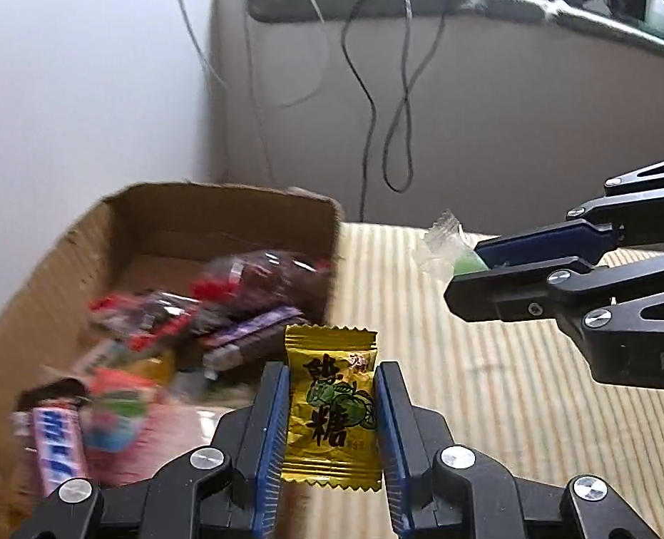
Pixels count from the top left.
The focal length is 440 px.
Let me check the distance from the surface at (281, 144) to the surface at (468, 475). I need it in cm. 64.6 centimetres
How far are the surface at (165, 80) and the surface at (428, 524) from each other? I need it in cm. 49.2 centimetres
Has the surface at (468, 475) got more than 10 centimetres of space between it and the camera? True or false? False
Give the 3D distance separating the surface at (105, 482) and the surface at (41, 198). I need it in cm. 21.1 centimetres
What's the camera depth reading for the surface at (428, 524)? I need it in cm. 6.6 centimetres
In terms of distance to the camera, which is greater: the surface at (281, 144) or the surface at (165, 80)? The surface at (281, 144)
